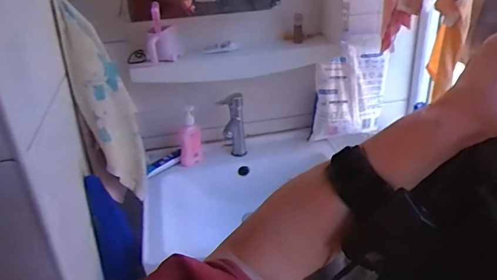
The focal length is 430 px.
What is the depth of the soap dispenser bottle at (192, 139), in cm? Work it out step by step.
Endpoints: (189, 105), (191, 165)
Physical size ≈ 17.6 cm
Size in the image = √((191 − 189)² + (165 − 105)²) = 60 px
Depth = focal length × physical size / size in the image = 430 × 17.6 / 60 = 126.1 cm
